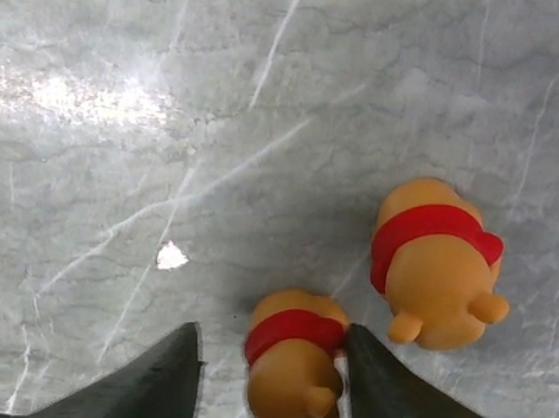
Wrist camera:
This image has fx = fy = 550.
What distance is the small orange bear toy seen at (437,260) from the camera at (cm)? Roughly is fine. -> ~12 cm
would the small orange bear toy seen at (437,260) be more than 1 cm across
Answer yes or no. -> yes
